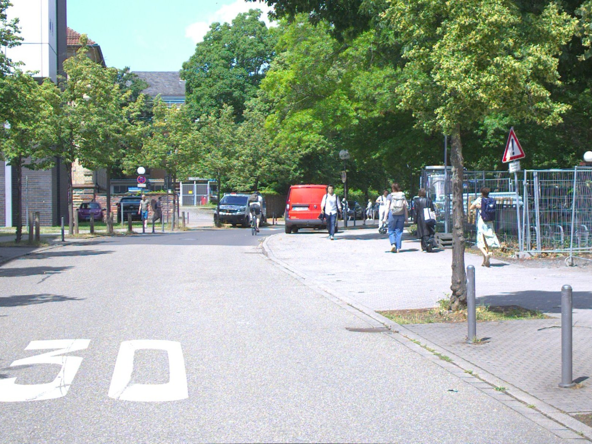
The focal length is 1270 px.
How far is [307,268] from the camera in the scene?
1039 inches

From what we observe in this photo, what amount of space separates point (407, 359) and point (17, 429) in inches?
193

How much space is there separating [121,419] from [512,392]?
3279mm

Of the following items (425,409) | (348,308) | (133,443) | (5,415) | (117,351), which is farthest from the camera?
(348,308)

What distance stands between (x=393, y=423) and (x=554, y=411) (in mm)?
1337

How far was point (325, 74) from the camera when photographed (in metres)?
58.3

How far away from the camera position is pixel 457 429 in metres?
8.45

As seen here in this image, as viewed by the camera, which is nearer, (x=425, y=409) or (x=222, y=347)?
(x=425, y=409)

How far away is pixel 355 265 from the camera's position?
27.3 meters

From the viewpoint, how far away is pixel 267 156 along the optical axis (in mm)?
78070

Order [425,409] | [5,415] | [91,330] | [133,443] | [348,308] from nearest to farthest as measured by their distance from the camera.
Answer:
[133,443] → [5,415] → [425,409] → [91,330] → [348,308]

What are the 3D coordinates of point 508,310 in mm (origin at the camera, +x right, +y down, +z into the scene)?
(2802, 1161, 16719)

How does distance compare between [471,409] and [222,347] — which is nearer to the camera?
[471,409]

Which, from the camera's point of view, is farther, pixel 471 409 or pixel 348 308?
pixel 348 308

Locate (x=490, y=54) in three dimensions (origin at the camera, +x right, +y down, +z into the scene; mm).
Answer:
(2163, -1856, 14143)

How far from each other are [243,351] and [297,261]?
17035mm

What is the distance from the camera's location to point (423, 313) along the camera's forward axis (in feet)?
54.5

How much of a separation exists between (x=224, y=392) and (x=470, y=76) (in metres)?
5.68

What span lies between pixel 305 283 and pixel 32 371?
1196 cm

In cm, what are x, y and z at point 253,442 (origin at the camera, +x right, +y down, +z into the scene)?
(-27, 137, 795)

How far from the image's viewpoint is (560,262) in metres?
27.3

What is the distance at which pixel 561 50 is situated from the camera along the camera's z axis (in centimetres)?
1486

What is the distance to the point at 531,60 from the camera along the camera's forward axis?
14.7m
